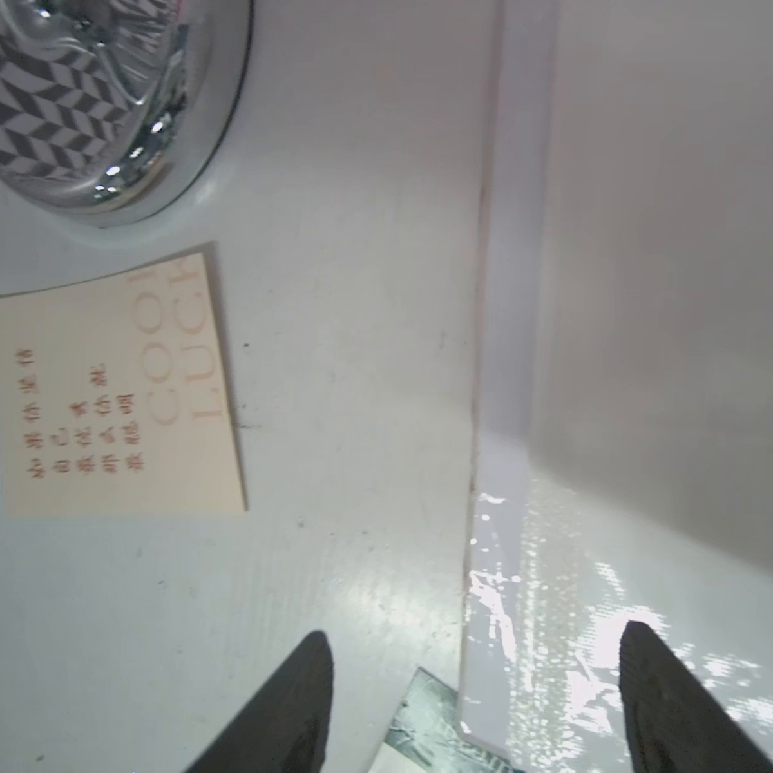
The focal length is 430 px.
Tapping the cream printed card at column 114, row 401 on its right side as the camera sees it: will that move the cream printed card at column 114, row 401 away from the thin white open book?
Yes

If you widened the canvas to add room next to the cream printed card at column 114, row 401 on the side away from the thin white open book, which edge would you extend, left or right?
Left

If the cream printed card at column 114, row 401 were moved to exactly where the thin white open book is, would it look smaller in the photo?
No

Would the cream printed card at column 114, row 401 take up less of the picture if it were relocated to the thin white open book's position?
No

